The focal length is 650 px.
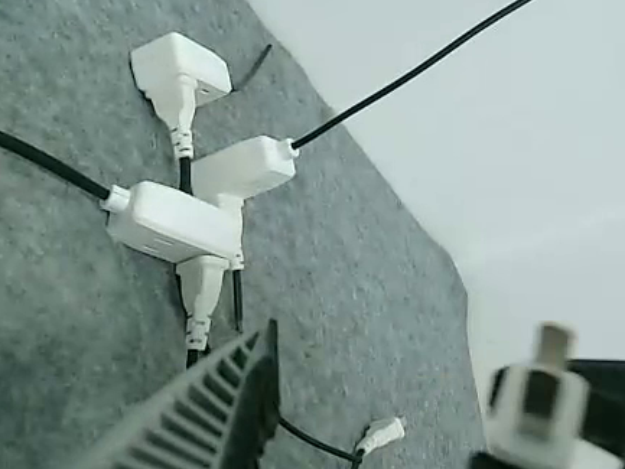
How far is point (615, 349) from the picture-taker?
69.0cm

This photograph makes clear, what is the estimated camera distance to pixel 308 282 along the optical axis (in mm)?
418

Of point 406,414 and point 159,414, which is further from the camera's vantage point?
point 406,414

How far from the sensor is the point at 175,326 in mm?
281

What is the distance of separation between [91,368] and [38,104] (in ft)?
0.334

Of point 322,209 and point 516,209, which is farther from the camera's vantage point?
point 516,209

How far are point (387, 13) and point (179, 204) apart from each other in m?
0.288

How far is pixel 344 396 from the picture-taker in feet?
1.338

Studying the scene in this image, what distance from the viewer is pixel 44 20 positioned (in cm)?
27.3

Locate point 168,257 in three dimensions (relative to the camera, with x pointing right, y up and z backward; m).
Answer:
(-0.060, -0.010, -0.275)

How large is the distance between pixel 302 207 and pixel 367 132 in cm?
15.8

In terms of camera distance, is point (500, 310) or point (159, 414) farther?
point (500, 310)

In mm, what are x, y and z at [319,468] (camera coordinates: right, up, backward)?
(4, -125, -351)

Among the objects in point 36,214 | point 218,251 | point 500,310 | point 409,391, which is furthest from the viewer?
point 500,310

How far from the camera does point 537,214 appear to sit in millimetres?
680

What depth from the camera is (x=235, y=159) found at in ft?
1.064

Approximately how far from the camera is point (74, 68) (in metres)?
0.280

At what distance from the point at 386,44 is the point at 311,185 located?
0.433 feet

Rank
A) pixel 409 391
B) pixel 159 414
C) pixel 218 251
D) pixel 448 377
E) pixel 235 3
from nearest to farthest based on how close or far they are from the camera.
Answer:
pixel 159 414 → pixel 218 251 → pixel 235 3 → pixel 409 391 → pixel 448 377

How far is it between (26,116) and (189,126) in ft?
0.289

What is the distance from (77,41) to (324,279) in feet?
0.723

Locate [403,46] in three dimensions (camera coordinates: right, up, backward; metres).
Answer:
(0.072, 0.148, -0.509)

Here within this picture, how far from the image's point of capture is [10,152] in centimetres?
23.3
